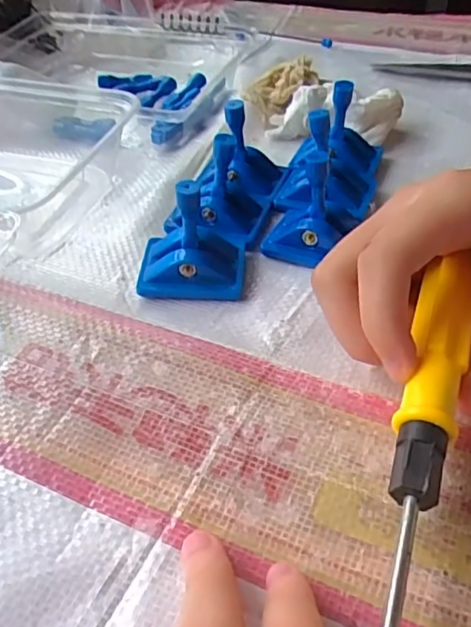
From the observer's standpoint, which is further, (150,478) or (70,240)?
(70,240)

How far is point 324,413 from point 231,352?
4.1 cm

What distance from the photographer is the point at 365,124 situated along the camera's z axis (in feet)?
1.07

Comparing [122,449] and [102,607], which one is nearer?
[102,607]

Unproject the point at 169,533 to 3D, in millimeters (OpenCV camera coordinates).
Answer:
(-19, 64, 167)

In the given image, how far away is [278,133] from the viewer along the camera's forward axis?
0.34 metres

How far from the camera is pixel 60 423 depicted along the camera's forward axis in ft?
0.63

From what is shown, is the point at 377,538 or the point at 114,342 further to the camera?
the point at 114,342

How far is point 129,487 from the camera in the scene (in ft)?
0.58

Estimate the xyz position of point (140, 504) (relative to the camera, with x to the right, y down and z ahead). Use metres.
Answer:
(-0.029, 0.058, 0.173)

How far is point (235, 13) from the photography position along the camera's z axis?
0.51m

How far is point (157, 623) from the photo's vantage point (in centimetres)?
14.9

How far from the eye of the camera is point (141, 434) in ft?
0.62

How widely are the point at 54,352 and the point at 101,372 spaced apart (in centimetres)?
2.3

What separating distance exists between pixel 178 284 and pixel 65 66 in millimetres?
279

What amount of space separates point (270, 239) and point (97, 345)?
0.09 meters

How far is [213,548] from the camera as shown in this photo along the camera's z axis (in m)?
0.15

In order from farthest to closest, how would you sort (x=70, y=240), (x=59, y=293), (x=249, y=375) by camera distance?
(x=70, y=240)
(x=59, y=293)
(x=249, y=375)

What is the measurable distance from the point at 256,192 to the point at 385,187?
0.219 feet

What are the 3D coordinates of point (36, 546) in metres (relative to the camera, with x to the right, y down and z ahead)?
(-0.058, 0.067, 0.164)

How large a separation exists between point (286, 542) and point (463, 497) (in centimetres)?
5.5

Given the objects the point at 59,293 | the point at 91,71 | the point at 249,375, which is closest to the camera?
the point at 249,375

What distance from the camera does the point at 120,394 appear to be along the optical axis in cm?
20.0
